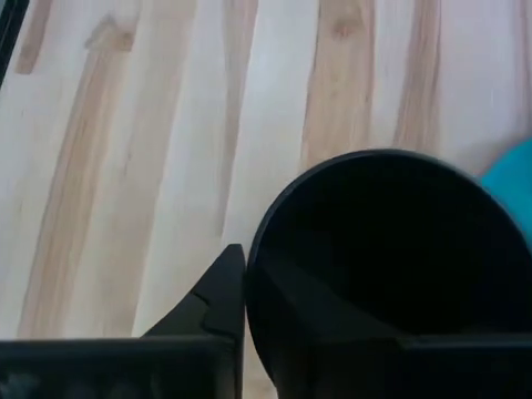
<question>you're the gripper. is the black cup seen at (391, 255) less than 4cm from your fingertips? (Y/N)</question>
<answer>N</answer>
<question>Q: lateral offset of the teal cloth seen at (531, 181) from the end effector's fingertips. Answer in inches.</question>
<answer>6.8in right</answer>
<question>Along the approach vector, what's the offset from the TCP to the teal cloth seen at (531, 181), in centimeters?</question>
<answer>approximately 10.7cm</answer>
